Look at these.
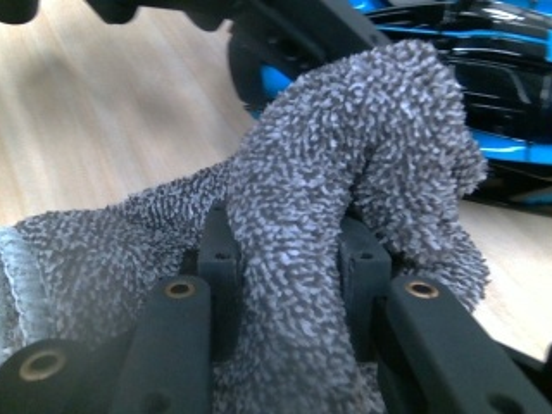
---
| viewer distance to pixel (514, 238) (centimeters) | 11.9 |
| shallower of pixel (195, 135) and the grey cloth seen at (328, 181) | grey cloth seen at (328, 181) |
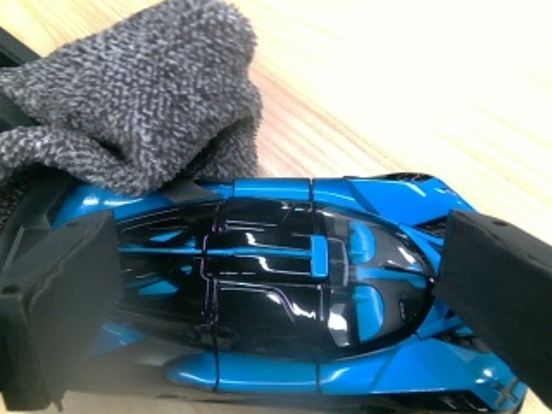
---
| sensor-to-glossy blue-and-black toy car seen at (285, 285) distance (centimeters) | 8.9 |
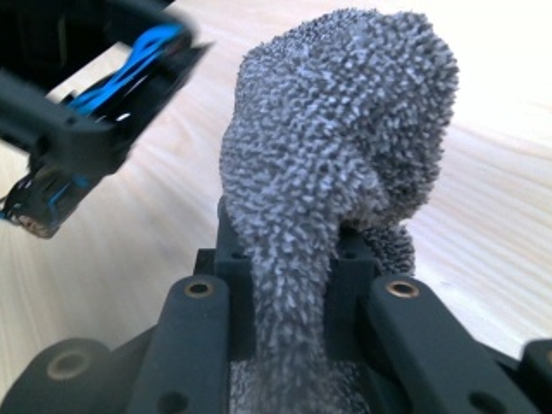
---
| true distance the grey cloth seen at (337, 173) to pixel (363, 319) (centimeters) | 3.1 |
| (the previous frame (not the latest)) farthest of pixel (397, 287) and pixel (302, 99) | pixel (302, 99) |
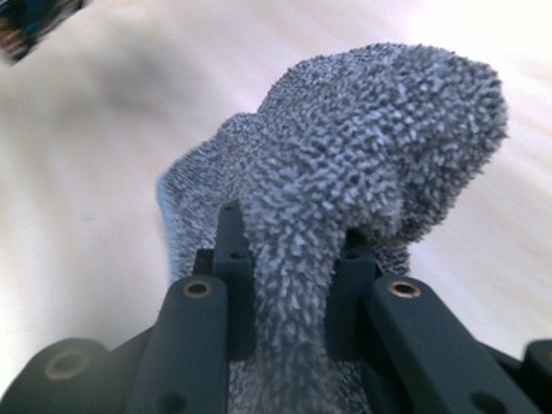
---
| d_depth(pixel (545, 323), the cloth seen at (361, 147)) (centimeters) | 8.0 |
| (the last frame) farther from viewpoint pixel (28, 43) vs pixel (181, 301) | pixel (28, 43) |
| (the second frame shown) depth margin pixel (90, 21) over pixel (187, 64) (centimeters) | 10.9 |
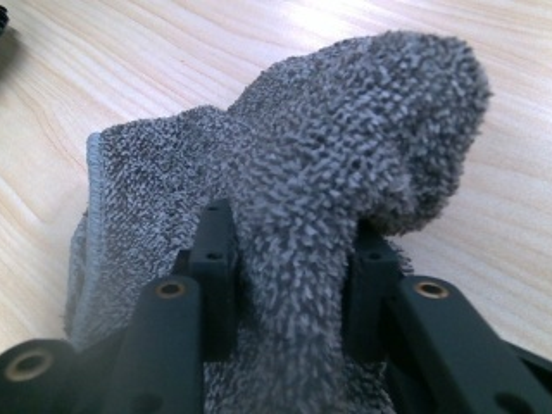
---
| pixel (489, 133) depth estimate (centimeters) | 15.6 |
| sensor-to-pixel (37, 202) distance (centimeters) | 15.8 |
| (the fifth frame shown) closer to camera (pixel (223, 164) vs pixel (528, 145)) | pixel (223, 164) |
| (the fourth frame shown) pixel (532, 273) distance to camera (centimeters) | 16.8 |
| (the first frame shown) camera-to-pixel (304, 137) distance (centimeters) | 6.8 |
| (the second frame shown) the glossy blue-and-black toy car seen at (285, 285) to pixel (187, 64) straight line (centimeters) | 6.5 |
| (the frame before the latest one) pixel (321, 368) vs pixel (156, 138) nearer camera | pixel (321, 368) |
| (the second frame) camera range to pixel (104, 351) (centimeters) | 8.0 |
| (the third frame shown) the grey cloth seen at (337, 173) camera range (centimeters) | 7.9 |
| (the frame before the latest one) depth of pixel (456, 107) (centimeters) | 8.0 |
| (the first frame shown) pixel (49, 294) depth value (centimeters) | 7.2 |
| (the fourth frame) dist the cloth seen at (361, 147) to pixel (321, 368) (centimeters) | 4.5 |
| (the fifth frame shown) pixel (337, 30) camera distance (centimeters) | 19.1 |
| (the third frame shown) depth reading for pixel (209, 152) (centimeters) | 29.1 |
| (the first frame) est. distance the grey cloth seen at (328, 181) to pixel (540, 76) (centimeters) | 7.6 |
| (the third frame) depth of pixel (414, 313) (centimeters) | 6.8 |
